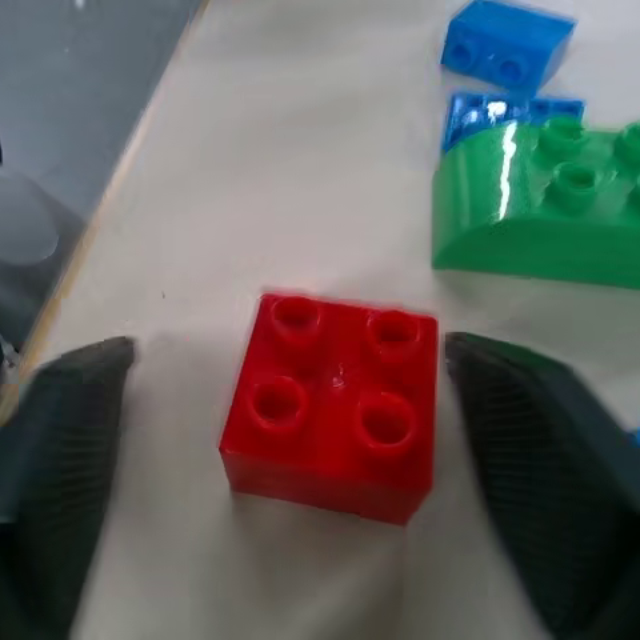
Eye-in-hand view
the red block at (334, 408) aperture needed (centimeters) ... 3.0
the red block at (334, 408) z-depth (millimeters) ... 81
